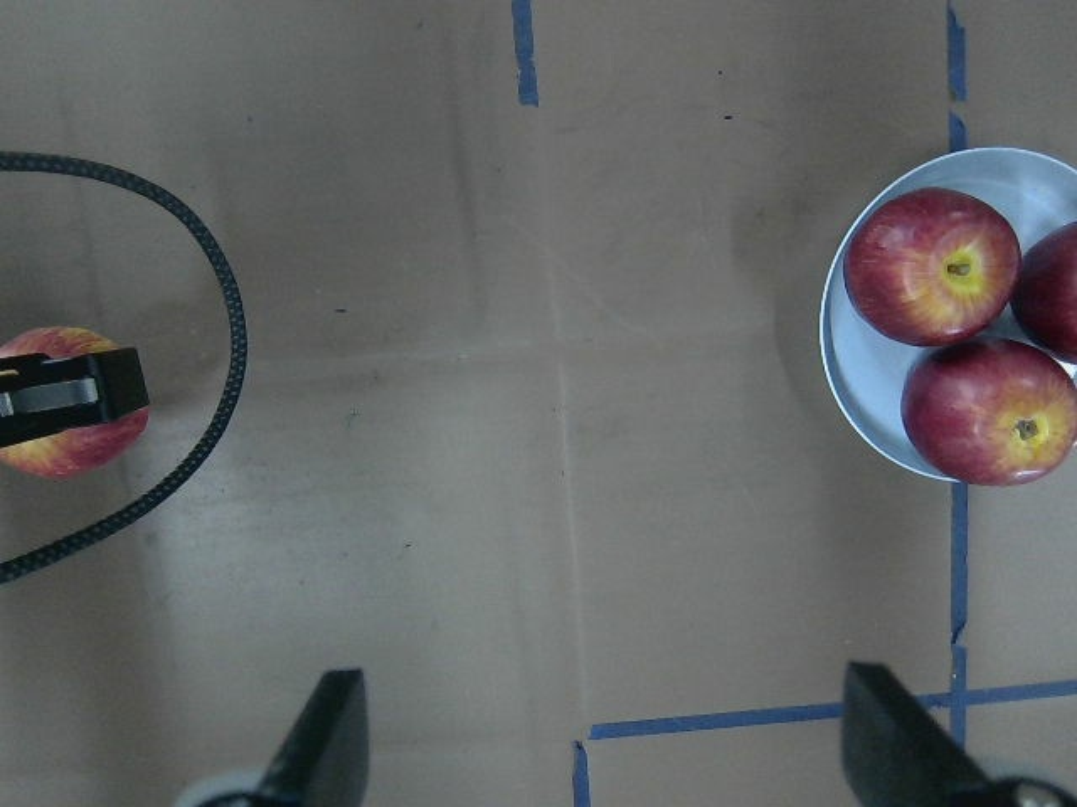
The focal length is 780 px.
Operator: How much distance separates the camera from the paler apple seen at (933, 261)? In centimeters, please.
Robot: 36.8 centimeters.
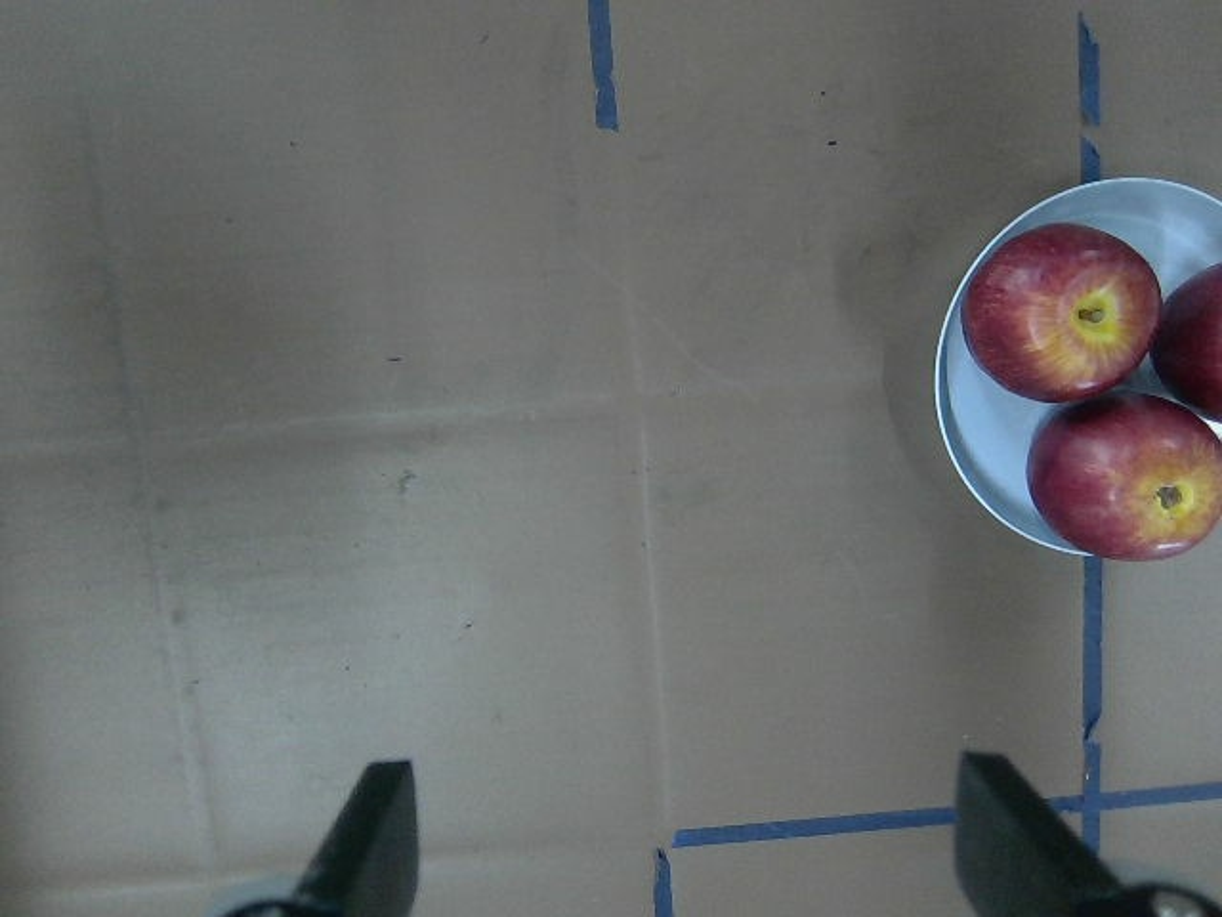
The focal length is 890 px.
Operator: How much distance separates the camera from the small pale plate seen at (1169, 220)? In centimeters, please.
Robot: 42.7 centimeters.
